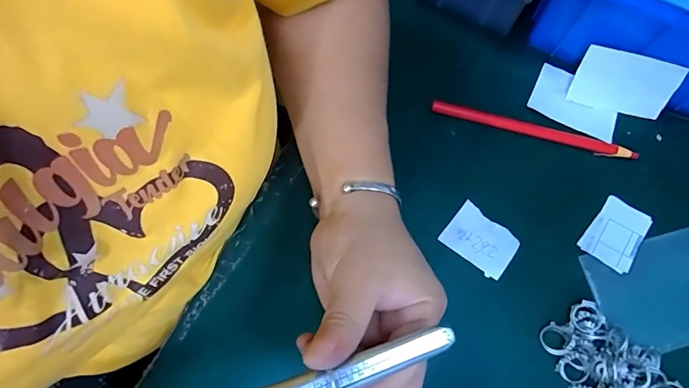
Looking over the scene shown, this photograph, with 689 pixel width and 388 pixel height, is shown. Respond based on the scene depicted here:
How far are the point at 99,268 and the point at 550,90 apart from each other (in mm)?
349

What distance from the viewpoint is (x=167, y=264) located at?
0.217 m

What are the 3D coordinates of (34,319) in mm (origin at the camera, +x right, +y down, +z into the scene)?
(-134, 55, 183)

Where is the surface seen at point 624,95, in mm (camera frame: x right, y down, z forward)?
(229, -80, 338)

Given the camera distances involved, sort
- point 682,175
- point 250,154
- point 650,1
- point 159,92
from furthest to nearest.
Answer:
point 682,175, point 650,1, point 250,154, point 159,92

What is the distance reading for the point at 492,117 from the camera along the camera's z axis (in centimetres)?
33.7

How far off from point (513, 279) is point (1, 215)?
0.967 ft

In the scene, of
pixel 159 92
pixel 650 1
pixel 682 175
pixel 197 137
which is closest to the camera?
pixel 159 92

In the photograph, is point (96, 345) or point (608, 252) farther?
point (608, 252)

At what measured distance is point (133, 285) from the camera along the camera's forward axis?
0.696ft

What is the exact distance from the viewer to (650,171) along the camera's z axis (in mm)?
331

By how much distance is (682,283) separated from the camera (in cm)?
30.5

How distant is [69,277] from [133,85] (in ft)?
0.324

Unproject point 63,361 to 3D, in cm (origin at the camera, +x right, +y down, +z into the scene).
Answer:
(-14.0, 8.4, 21.0)

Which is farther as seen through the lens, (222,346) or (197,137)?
(222,346)

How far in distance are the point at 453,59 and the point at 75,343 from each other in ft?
1.094

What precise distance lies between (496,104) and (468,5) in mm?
87

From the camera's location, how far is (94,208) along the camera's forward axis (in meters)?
0.178

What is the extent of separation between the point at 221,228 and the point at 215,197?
0.086ft

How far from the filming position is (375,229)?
21.9 cm

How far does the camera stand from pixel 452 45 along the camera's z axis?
0.367 meters

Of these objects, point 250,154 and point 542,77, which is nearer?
point 250,154

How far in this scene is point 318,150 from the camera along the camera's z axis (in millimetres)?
257
